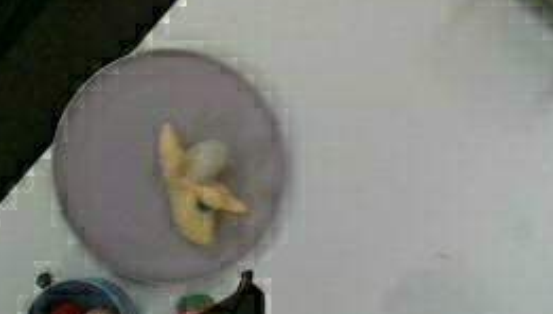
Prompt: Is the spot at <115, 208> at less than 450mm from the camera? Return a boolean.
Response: false

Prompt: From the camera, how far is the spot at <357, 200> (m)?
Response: 0.651m

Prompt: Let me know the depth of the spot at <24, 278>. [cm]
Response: 64.7cm

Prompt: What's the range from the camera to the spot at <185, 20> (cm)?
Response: 63.6cm

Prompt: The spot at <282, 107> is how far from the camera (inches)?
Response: 25.3in

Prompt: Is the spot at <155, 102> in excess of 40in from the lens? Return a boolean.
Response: false

